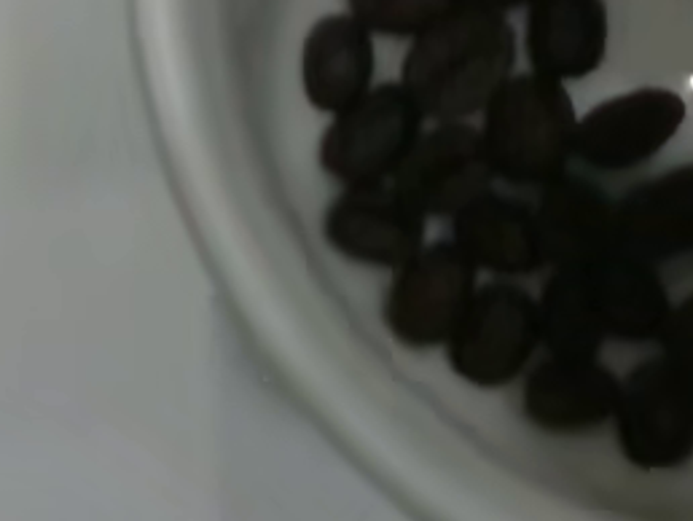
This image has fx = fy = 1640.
> What is the distance between the camera and pixel 14,286?
7.5 inches
> Depth estimate for pixel 28,422, please.
7.5 inches
> What's the camera depth reading for pixel 455,55?
7.3 inches
> Say the depth of pixel 355,288.
7.3 inches
